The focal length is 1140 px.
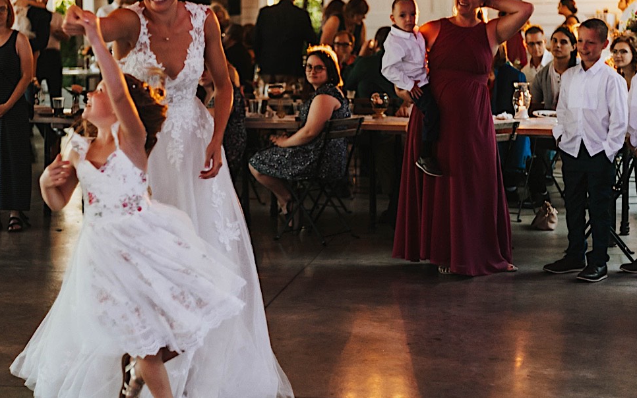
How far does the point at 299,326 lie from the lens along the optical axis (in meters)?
5.17

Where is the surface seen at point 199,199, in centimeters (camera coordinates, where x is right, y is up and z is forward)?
(-41, 0, 397)

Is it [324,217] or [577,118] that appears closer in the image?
[577,118]

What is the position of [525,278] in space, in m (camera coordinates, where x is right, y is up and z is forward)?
(1.11, -0.42, 6.19)

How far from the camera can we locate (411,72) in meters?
6.06

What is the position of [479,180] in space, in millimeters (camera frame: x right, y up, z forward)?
(858, 98, 6162)

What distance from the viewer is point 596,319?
531 cm

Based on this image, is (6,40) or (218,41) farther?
(6,40)

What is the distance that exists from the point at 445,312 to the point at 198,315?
216 cm

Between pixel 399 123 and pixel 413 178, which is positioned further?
pixel 399 123

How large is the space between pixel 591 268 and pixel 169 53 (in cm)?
312

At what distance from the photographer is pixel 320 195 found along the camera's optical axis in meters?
7.40

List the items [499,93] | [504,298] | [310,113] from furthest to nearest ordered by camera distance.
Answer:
[499,93]
[310,113]
[504,298]

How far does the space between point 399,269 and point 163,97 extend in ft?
9.71

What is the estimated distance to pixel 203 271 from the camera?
3.57 metres

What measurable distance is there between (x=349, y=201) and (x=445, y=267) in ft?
9.29

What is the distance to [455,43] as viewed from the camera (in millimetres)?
6038

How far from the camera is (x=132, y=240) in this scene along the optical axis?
11.5 feet

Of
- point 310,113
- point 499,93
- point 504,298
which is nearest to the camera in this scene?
point 504,298

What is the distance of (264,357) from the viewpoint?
4028mm

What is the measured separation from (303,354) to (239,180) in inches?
220

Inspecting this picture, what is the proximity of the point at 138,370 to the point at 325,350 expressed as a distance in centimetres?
132

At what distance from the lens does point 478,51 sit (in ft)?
19.7
